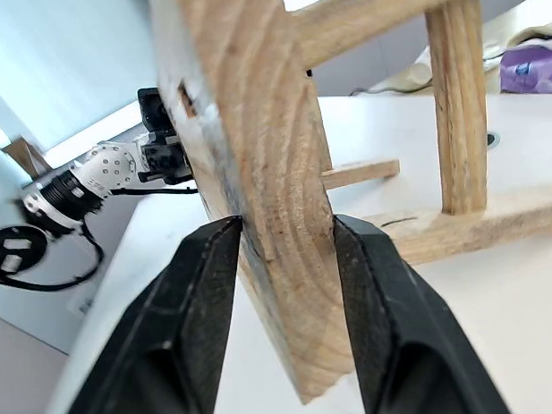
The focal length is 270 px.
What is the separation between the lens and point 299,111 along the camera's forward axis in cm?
8.9

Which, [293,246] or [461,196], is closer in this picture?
[293,246]

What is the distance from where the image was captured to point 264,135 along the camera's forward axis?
0.087 meters

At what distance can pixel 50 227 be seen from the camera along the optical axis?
33.4cm

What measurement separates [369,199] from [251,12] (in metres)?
0.247

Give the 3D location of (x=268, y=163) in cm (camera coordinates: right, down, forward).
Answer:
(-0.2, -1.4, 8.8)

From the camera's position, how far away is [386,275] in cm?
6.1

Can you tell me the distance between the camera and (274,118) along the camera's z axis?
8.7 cm

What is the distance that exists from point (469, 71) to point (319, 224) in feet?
0.351

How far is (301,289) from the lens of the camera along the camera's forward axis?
0.101 m

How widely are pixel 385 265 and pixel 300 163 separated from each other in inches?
1.71

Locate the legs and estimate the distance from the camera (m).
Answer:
(455,108), 0.134 m

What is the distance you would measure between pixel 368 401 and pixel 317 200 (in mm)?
58

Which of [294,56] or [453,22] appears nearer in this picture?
[294,56]

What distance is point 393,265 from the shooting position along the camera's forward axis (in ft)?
0.209

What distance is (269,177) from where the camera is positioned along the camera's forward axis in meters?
0.089

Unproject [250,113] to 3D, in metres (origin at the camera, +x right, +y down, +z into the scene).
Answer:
(-0.008, -0.029, 0.086)

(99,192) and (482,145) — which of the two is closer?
(482,145)
